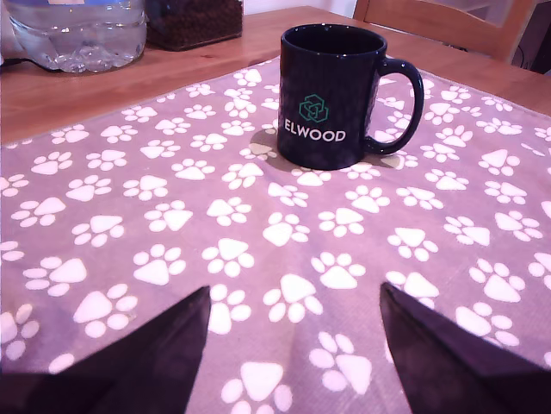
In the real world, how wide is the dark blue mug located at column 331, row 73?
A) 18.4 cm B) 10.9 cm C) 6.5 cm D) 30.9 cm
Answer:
B
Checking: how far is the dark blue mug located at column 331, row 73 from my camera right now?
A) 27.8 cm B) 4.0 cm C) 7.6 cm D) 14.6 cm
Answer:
A
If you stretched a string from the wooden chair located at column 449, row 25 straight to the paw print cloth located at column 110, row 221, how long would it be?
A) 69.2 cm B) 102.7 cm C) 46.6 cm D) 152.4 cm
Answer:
A
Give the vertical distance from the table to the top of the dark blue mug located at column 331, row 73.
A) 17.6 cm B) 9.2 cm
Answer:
B
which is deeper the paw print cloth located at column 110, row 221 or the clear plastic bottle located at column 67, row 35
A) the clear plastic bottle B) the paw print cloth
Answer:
A
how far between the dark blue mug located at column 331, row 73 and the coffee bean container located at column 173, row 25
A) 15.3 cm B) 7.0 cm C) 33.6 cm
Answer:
C
